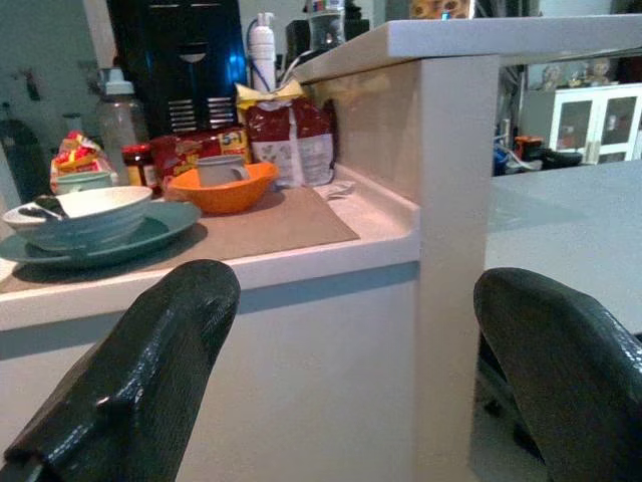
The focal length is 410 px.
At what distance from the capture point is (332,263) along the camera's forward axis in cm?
45.0

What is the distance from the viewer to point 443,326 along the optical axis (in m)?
0.54

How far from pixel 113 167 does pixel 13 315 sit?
0.48 meters

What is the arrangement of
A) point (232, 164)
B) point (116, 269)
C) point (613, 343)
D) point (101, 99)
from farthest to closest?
point (101, 99) → point (232, 164) → point (116, 269) → point (613, 343)

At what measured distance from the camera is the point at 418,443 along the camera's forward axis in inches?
23.57

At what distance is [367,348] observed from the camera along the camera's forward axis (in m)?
0.52

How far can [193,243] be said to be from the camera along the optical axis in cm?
50.9

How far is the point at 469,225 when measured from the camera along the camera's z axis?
19.39 inches

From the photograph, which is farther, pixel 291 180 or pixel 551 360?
pixel 291 180

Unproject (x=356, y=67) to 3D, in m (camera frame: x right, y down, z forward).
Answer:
(0.042, -0.233, 0.554)

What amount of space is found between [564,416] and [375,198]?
0.53 metres

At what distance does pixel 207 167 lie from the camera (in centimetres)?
62.7

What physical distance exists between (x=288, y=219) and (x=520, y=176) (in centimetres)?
69.8

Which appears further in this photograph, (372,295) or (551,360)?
(372,295)

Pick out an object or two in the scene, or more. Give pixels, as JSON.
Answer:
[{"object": "teal plate", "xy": [173, 227]}, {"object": "white bowl", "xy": [77, 213]}]

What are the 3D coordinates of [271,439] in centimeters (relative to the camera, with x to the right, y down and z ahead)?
(-7.0, 25.7, 52.7)

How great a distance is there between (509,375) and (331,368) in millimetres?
443

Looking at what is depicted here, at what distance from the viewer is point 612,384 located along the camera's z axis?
0.06 m
